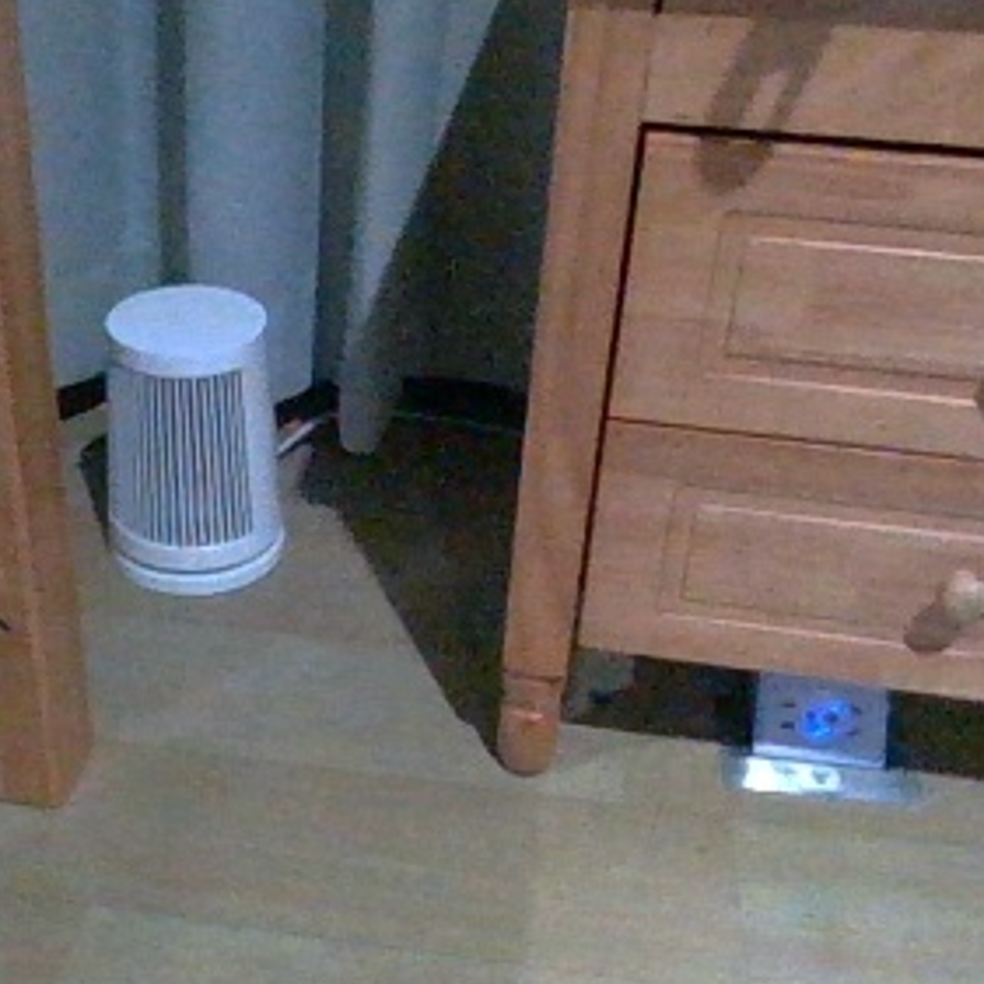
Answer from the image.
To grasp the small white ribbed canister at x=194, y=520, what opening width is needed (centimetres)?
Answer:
That'd be about 10.8 centimetres.
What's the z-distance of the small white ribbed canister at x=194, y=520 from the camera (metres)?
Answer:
Estimated at 0.943 metres.
